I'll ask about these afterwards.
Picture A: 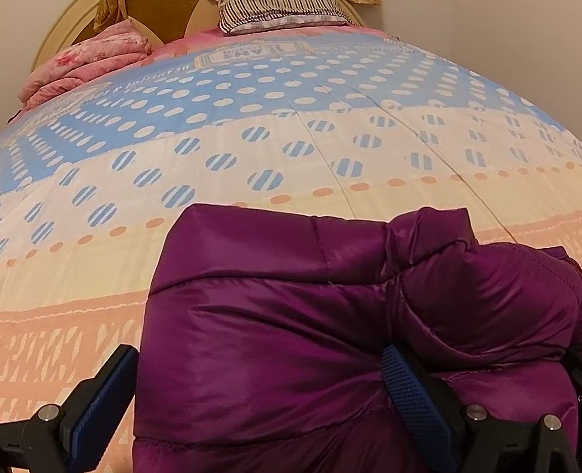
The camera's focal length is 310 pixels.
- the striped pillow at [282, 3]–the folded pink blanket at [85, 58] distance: 83 cm
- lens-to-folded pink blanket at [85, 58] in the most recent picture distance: 85 cm
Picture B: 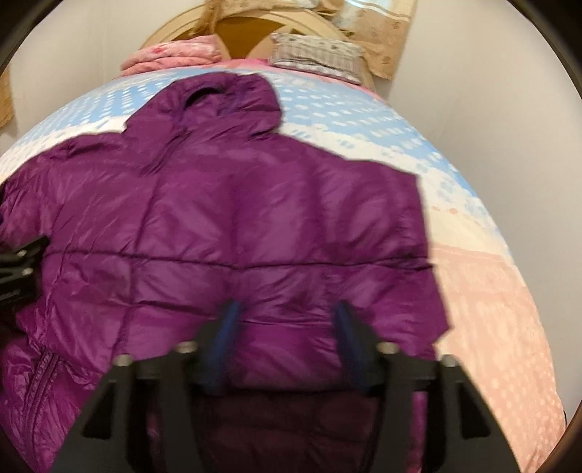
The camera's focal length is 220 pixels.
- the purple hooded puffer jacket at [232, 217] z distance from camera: 14 cm
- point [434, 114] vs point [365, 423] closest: Point [365, 423]
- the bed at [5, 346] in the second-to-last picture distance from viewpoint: 14 cm
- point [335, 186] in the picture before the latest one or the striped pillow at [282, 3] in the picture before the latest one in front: Point [335, 186] in the picture before the latest one
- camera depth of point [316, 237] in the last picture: 14 cm
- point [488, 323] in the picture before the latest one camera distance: 9 cm
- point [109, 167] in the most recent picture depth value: 16 cm
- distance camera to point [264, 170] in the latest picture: 18 cm
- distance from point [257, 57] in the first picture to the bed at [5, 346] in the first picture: 69 cm
